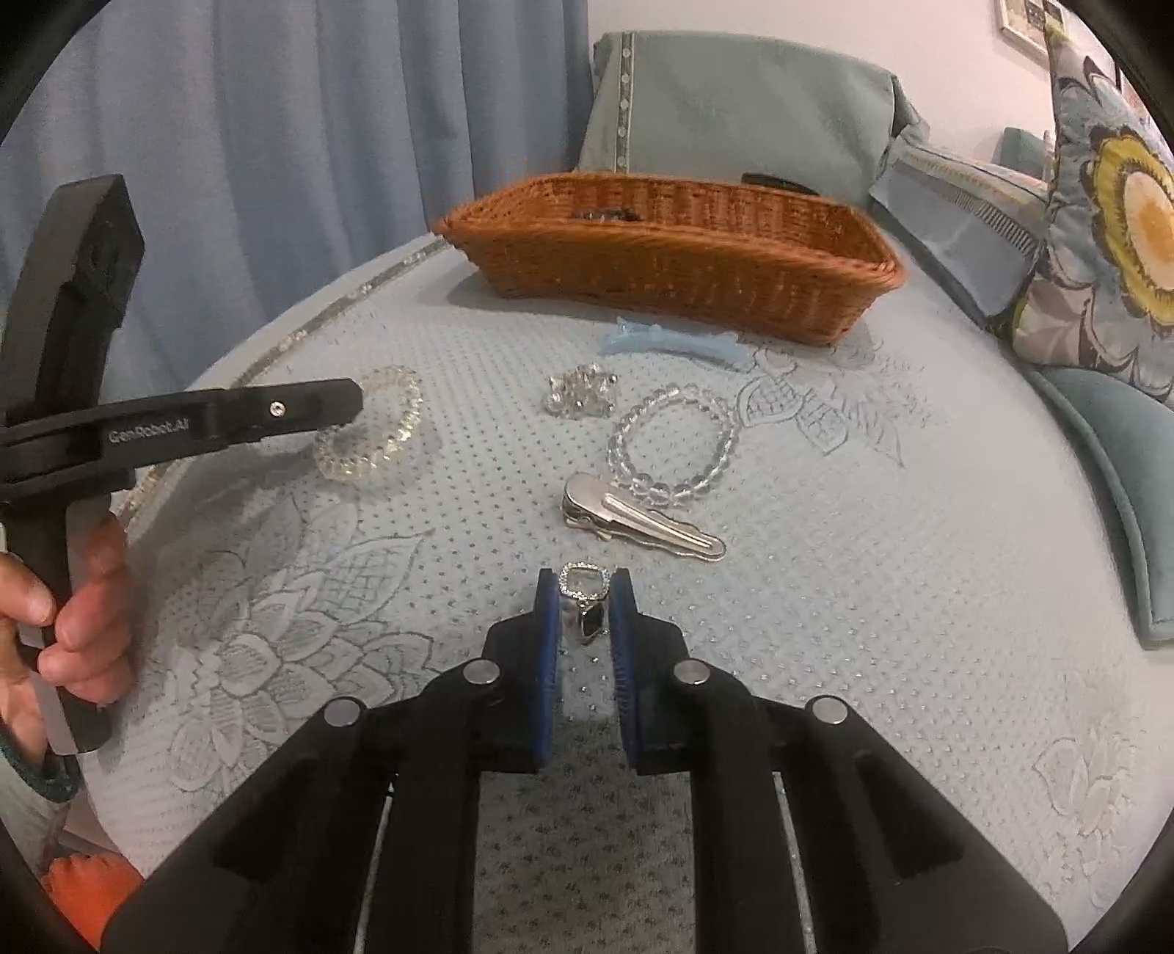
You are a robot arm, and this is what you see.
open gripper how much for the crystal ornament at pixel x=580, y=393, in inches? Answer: Somewhere near 1.3 inches.
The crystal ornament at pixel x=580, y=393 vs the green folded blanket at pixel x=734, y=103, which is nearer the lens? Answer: The closer one is the crystal ornament.
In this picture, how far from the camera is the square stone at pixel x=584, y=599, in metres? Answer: It's 0.128 metres away.
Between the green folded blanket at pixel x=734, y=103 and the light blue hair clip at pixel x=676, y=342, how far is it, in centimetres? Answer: They're about 104.9 centimetres apart.
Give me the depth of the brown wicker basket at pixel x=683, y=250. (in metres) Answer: Approximately 0.203 metres.
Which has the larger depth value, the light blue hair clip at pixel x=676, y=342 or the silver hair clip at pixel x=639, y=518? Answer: That would be the light blue hair clip.
